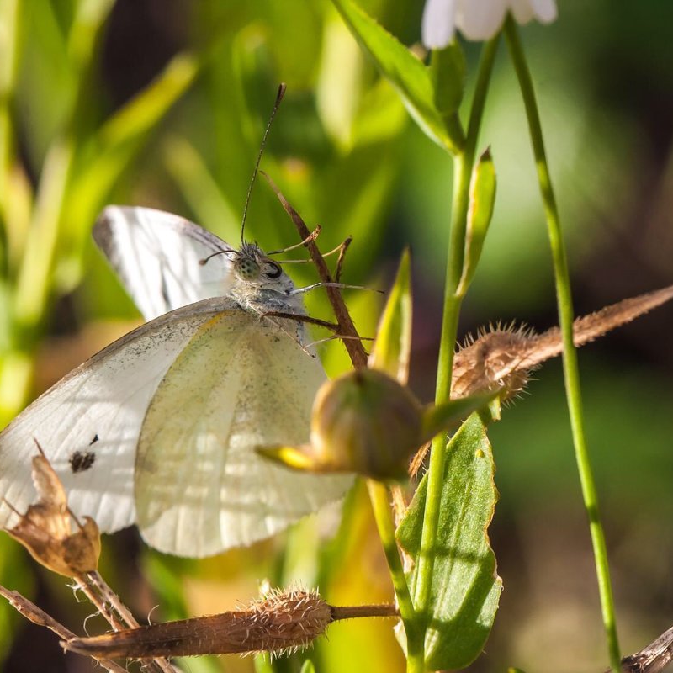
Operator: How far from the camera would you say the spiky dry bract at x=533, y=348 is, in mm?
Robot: 111 mm
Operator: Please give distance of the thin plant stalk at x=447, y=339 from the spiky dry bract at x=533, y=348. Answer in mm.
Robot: 11 mm
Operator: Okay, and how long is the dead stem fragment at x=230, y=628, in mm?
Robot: 23 mm
